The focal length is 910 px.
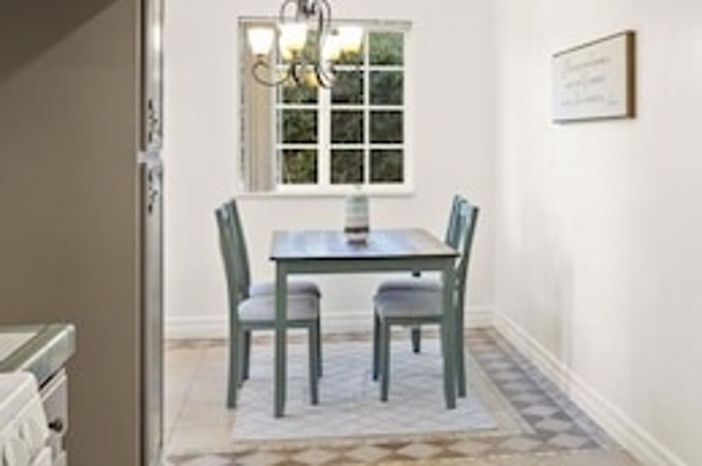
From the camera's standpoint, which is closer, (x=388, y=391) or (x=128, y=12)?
(x=128, y=12)

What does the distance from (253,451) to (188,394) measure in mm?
987

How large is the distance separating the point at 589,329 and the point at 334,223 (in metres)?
2.40

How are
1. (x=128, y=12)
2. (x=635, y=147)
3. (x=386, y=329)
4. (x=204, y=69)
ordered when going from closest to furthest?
1. (x=128, y=12)
2. (x=635, y=147)
3. (x=386, y=329)
4. (x=204, y=69)

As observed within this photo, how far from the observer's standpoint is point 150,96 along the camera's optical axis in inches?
129

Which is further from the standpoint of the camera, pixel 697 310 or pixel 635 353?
pixel 635 353

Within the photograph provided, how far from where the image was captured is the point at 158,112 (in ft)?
11.6

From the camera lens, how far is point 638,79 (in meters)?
3.64

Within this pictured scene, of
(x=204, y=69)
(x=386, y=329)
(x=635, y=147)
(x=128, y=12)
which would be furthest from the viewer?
(x=204, y=69)

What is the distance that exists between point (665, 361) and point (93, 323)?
206 cm

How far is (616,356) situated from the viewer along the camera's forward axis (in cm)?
400

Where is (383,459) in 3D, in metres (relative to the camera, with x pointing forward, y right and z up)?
(3.86, 0.15, -0.91)

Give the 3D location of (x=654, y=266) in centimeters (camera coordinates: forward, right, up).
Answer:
(353, 120, -13)

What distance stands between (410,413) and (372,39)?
2.88 meters

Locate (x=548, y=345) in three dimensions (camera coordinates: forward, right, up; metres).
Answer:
(5.12, 1.12, -0.62)

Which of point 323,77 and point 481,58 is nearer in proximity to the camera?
point 323,77

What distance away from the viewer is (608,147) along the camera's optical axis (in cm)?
401

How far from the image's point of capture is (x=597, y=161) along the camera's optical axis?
4.17 meters

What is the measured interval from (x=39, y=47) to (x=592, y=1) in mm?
2511

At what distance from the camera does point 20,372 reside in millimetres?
1703

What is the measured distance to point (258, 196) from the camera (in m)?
6.24

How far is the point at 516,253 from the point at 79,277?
11.0 feet

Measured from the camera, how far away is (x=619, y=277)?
3941 mm
